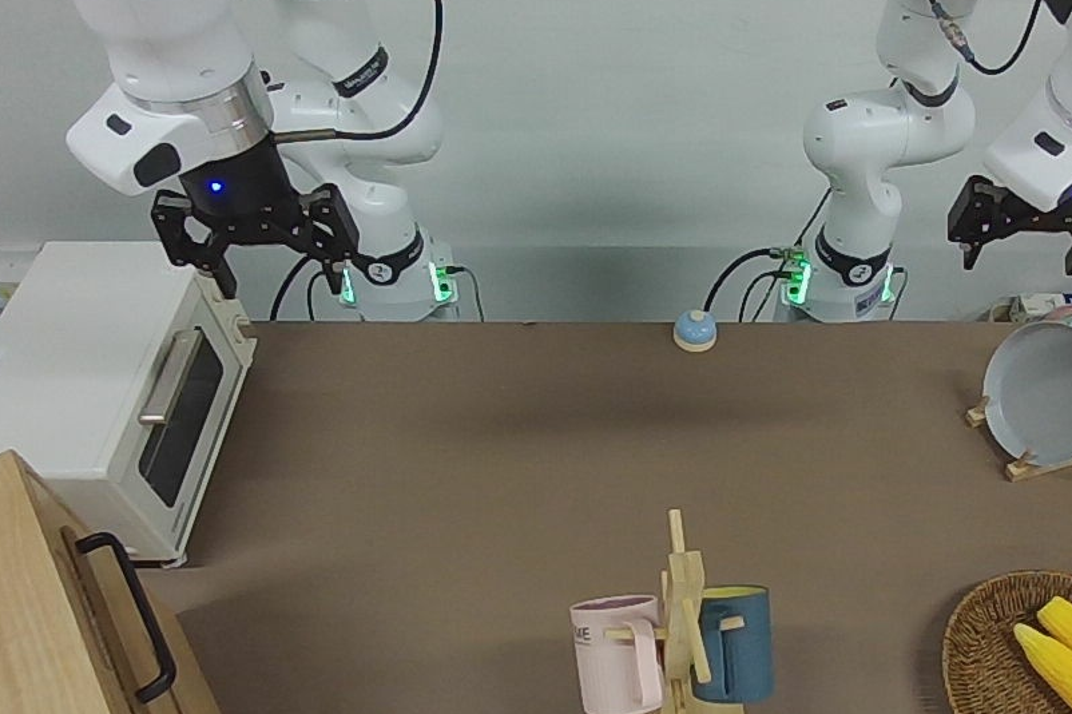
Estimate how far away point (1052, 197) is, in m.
0.59
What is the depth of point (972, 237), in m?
0.75
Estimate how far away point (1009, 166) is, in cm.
60.1
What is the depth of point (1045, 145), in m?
0.59
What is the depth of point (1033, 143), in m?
0.60
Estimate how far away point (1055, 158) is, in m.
0.59
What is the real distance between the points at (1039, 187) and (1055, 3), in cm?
12.2
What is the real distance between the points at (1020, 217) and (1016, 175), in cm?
12.1
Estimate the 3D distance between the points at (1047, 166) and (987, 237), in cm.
14.9
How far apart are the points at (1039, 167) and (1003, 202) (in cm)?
11.4
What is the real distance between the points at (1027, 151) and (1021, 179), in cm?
2.1
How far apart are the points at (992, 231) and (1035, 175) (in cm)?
13.9
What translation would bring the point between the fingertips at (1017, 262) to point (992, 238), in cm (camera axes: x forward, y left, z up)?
-4.8, 4.6, 0.9
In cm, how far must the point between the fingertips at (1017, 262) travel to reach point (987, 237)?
7.0
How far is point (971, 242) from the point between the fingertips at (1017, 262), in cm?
7.2
